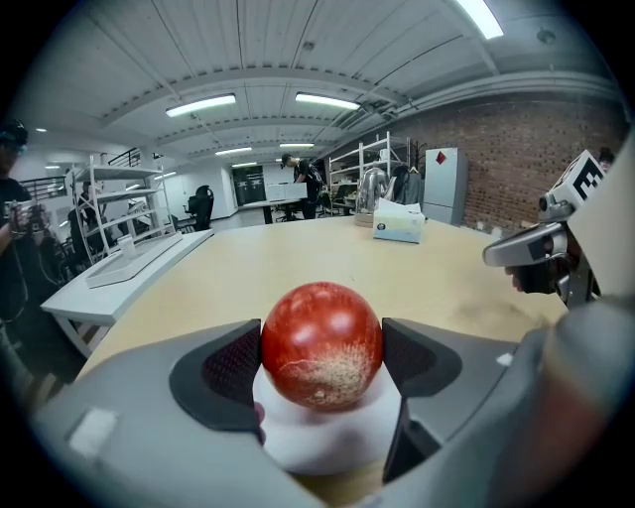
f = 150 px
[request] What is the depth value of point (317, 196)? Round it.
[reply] about 2.4 m
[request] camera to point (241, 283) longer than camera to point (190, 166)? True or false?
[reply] false
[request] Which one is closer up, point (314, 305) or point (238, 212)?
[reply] point (314, 305)
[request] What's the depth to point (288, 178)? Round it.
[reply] about 5.0 m
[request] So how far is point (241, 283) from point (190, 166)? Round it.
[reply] about 6.8 m
